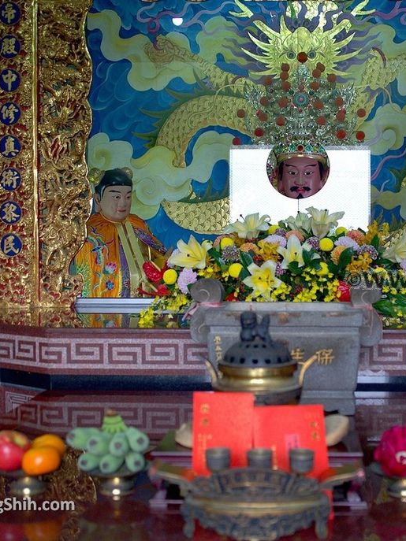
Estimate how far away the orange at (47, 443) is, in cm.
186.7
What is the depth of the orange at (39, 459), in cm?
179.8
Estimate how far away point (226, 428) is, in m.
1.719
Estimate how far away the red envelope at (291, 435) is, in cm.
171.9
